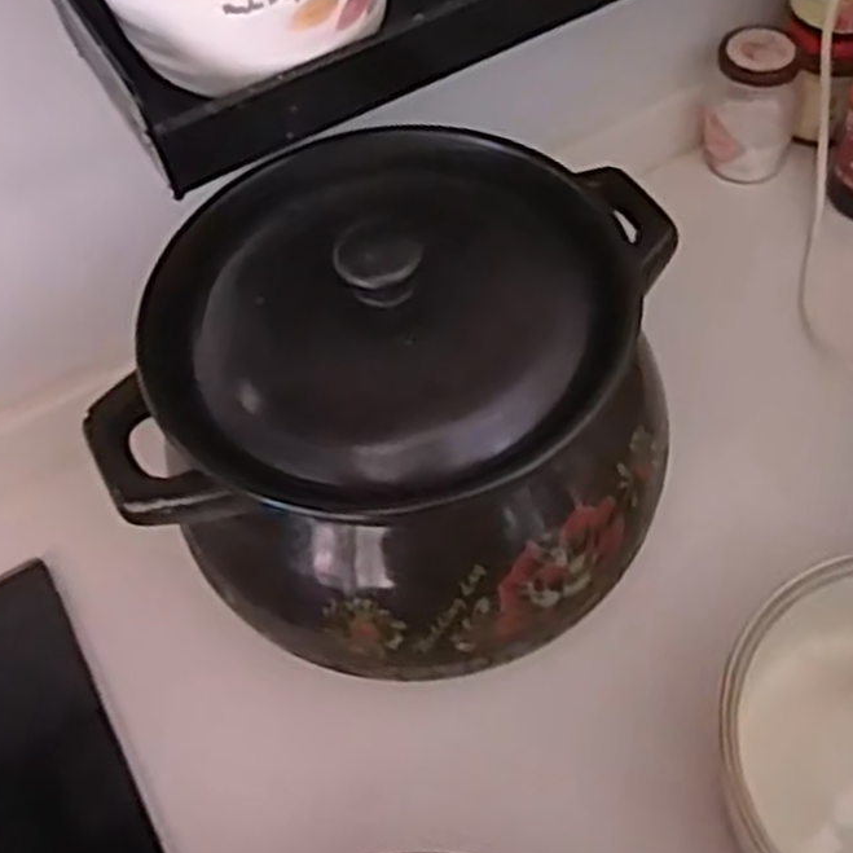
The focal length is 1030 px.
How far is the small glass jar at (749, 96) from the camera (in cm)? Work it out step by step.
Endpoints: (760, 25), (738, 185)
Actual size ≈ 11.1 cm
Size in pixels = sqrt((760 - 738)^2 + (185 - 25)^2) = 162 px
Distance from the camera = focal length * actual size / size in pixels = 1030 * 11.1 / 162 = 70.6 cm
